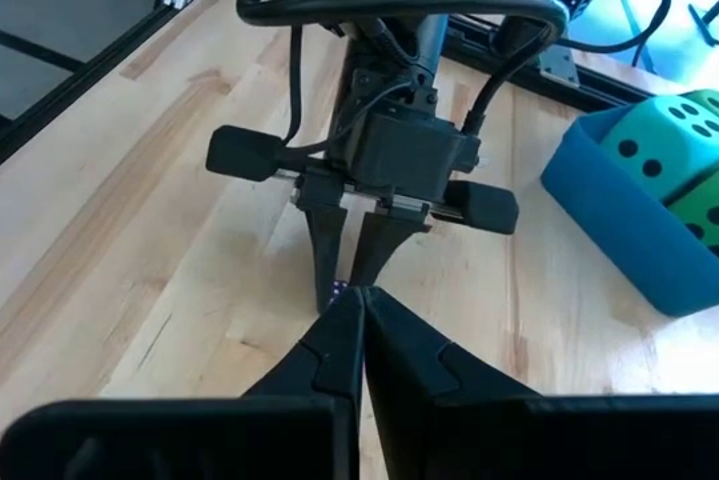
> Q: lateral offset of the foam dice at [670, 140] from the end effector's fingertips. Use centimetres.
29.4 right
> If the end effector travels 21 centimeters straight along where it's pointed, does it stop short of the foam dice at [670, 140]? Yes or no?
Yes.
